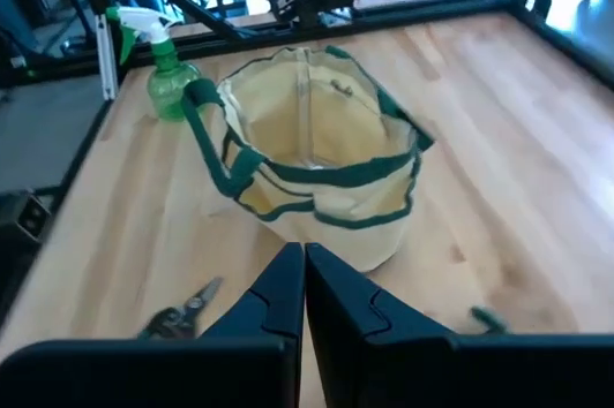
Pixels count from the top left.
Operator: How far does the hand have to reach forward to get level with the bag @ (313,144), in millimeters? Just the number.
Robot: 342
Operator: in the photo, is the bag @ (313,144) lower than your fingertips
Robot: no
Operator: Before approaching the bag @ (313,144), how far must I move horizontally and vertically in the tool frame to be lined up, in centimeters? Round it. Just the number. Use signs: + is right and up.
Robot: 4, -4
